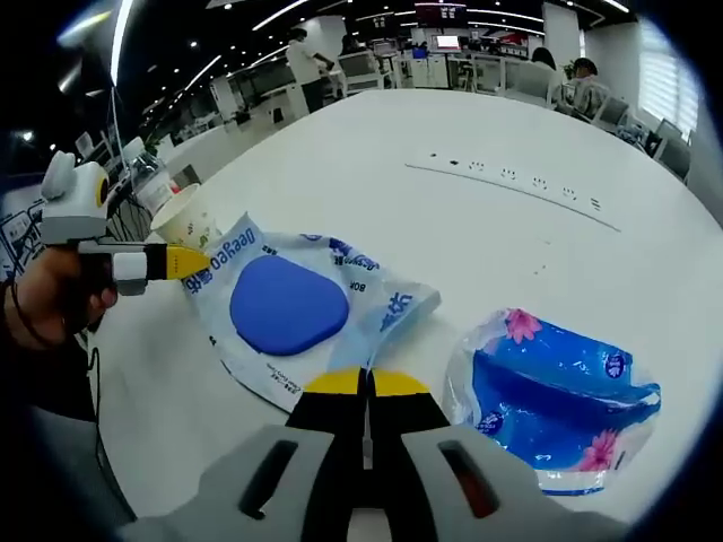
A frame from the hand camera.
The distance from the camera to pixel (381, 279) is 154 mm.
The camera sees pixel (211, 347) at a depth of 164 mm.
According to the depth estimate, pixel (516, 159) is 262 mm from the camera.
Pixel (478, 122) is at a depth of 374 mm.
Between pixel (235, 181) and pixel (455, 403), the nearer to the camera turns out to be pixel (455, 403).
